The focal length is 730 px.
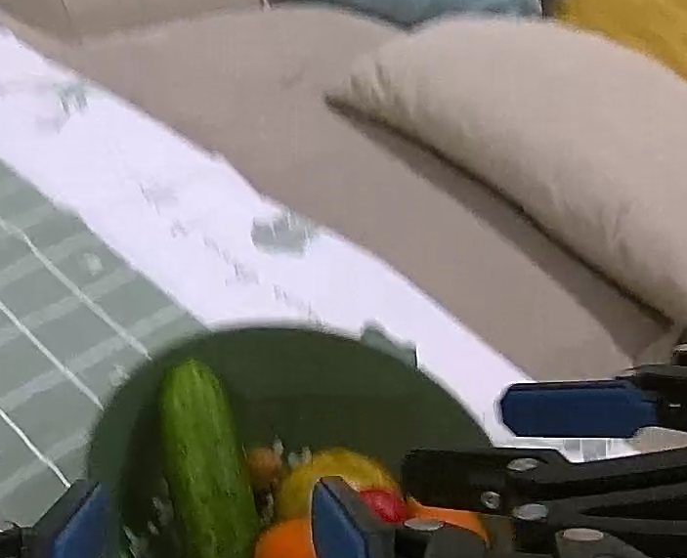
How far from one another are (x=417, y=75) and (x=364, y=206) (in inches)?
6.75

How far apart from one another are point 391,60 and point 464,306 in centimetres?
29.9

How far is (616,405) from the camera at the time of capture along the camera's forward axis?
215 millimetres

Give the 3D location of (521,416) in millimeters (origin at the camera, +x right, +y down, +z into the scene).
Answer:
(60, 44, 234)

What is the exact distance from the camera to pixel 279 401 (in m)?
0.382

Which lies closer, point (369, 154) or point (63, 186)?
point (63, 186)

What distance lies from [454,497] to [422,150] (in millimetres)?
539

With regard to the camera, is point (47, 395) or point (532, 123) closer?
point (47, 395)

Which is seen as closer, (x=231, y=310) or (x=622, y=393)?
(x=622, y=393)

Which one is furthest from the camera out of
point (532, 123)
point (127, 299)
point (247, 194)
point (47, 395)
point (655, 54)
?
point (655, 54)

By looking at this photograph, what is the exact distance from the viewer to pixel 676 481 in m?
0.158

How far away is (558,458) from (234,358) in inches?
8.27

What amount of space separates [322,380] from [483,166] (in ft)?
1.162

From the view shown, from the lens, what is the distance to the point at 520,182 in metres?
0.638

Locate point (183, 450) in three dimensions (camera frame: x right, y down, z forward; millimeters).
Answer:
(-69, 75, 308)

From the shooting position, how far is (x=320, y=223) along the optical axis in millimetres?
587

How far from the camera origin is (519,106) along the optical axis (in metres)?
0.666

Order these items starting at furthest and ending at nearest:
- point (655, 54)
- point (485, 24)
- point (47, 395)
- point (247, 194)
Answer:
point (655, 54) → point (485, 24) → point (247, 194) → point (47, 395)

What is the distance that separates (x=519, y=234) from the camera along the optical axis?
2.130 feet

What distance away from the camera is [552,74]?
72.2 centimetres

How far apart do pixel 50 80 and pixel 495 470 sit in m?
0.638

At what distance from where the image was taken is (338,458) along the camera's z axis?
34.1 centimetres

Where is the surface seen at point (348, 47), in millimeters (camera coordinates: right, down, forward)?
(13, -289, 885)
